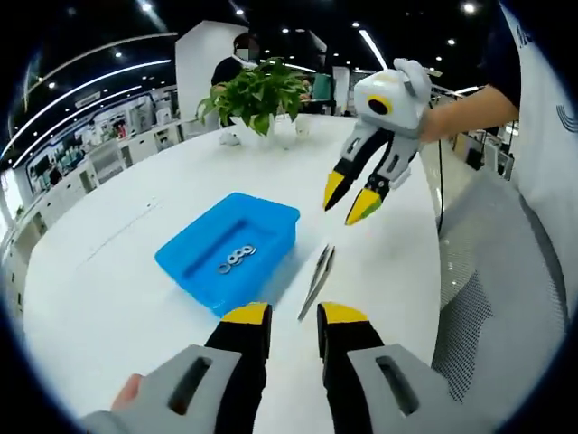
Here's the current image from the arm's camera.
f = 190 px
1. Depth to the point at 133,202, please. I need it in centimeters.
Looks like 39.4 centimeters.
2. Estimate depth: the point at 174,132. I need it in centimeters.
Looks like 293.3 centimeters.
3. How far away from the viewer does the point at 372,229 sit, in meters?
I'd estimate 0.300 meters.
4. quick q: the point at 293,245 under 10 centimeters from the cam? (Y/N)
N
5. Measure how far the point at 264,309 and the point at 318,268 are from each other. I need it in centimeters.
Estimated: 15.4 centimeters.
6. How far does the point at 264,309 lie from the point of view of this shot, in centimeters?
Looks like 9.6 centimeters.
